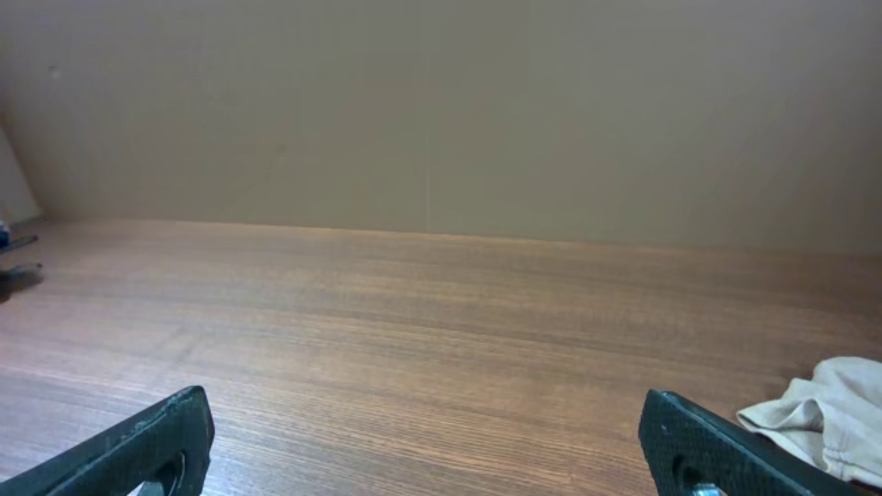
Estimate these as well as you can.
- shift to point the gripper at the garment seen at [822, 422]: Right by 24.8 centimeters / down by 15.1 centimeters
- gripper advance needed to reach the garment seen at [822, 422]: 14.4 centimeters
